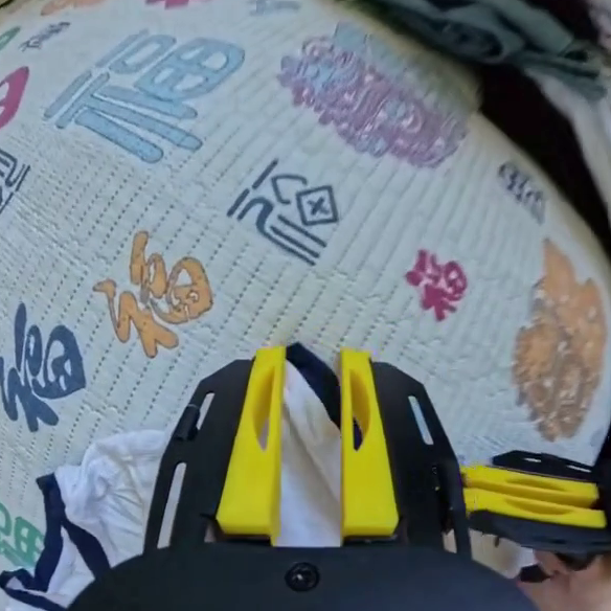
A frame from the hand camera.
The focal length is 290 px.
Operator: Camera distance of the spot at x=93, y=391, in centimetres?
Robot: 12.8 cm
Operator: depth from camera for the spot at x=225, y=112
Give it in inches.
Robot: 6.6 in
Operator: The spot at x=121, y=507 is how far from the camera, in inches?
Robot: 4.7 in
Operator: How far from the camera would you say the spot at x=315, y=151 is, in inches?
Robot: 6.8 in
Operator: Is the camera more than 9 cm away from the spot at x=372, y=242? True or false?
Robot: True
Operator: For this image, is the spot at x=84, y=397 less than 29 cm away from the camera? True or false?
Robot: True
